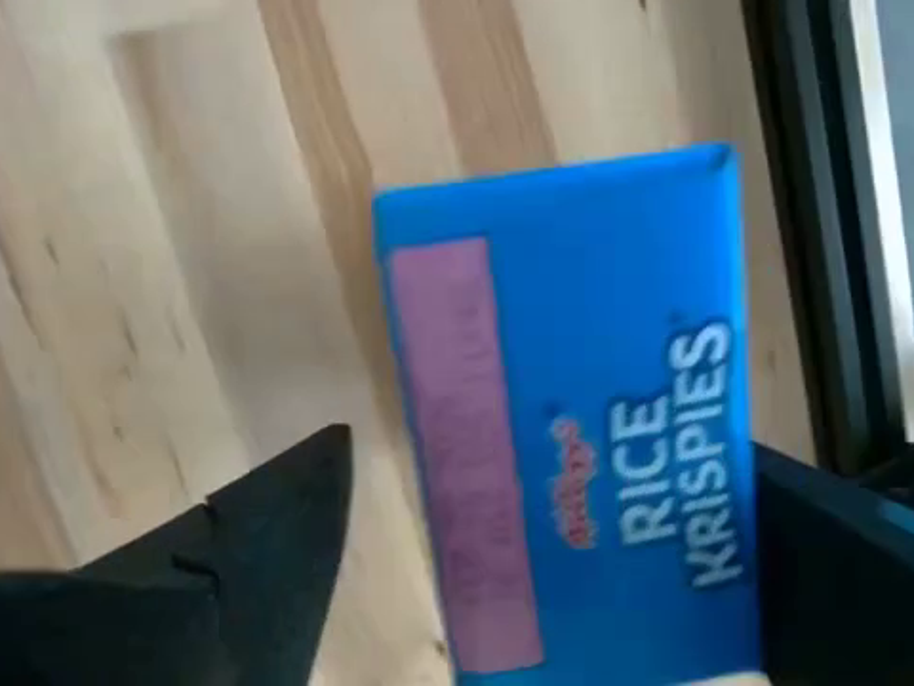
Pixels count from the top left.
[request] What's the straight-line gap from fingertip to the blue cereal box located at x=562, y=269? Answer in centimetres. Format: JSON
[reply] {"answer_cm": 4.8}
